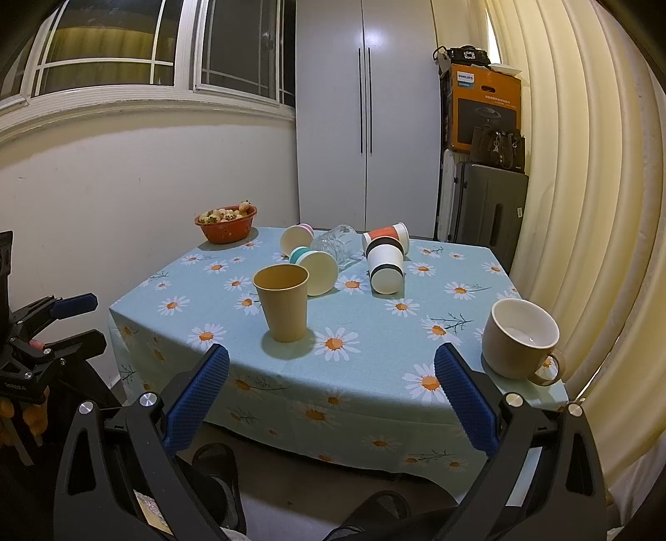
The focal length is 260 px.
If I put my fingers on the left side of the brown paper cup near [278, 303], from the camera's view, are they between the brown paper cup and the beige mug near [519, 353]? no
If the picture were gradually cropped from its right side, which of the beige mug or the brown paper cup would survive longer? the brown paper cup
